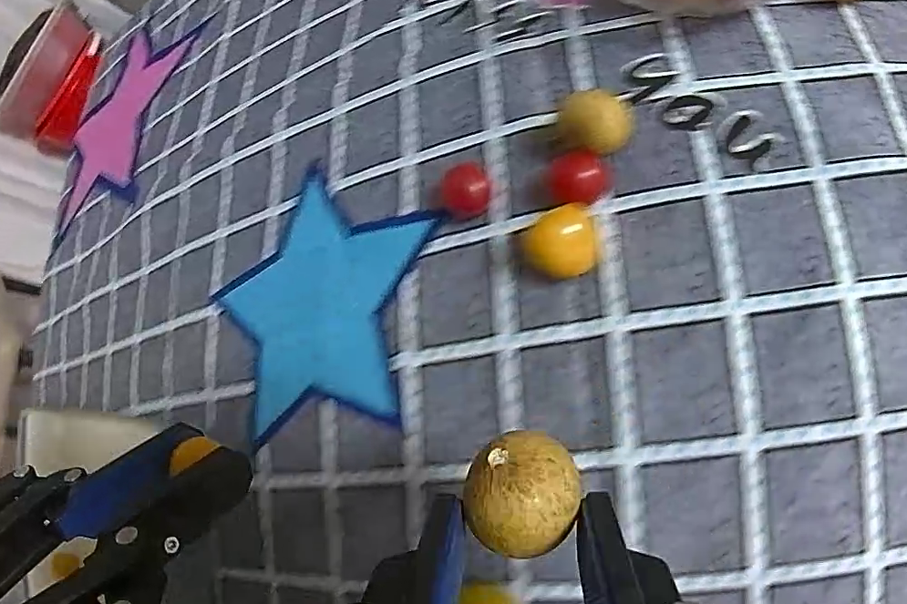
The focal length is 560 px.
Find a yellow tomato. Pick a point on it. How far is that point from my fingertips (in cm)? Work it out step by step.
Where the fingertips would meet: at (522, 526), depth ≈ 12.9 cm
Yellow tomato: at (561, 241), depth ≈ 17.5 cm
Forward = object depth - fingertip depth = 17.5 - 12.9 = 4.6 cm
Right of the fingertips ≈ 1.3 cm
Down from the fingertips ≈ -7.8 cm
Straight-line distance = √(forward² + right² + down²) = √(4.6² + 1.3² + (-7.8)²) = 9.1 cm
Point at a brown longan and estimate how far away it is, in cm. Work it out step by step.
Location: (521, 507)
Edges: (500, 555), (543, 433)
Size in pixels = √((543 - 500)² + (555 - 433)²) = 129 px
True size ≈ 2.7 cm
Distance = focal length · true size / size in pixels = 560 · 2.7 / 129 = 11.7 cm
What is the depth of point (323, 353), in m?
0.22
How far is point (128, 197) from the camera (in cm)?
31.1
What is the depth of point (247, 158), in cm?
26.3
